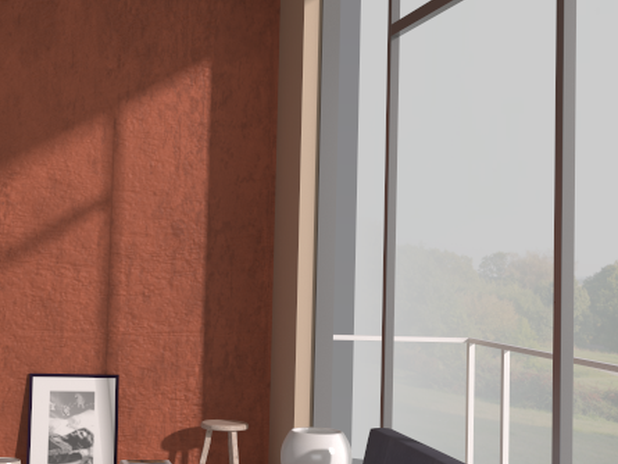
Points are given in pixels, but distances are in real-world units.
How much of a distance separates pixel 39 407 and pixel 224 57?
207cm

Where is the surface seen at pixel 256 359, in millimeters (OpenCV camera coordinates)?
(-282, 670, 6550)

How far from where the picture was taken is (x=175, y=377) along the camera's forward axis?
6.45 meters

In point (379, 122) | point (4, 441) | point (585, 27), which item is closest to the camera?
point (4, 441)

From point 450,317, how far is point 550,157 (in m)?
3.49

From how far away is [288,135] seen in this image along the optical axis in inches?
249

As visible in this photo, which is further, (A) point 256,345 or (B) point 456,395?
(B) point 456,395

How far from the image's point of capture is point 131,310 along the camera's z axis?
640 centimetres

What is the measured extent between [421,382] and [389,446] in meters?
20.5

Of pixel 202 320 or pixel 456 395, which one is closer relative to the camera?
pixel 202 320

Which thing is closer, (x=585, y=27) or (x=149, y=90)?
(x=149, y=90)

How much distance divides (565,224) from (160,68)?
11.4 ft

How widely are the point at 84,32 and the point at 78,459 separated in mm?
2205

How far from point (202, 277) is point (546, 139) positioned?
17.1 meters

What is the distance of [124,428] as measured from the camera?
6.38m

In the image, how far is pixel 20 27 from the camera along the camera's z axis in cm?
629

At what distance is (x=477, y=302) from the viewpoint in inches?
917

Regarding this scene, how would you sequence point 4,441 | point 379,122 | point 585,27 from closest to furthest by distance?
point 4,441, point 585,27, point 379,122

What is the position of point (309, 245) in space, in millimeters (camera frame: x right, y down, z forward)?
(-3, 63, 6031)

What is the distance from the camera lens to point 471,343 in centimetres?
621

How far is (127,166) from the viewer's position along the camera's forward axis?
6.40 meters

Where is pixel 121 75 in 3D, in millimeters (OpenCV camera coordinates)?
(-987, -823, 6407)

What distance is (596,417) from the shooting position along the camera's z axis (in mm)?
22300
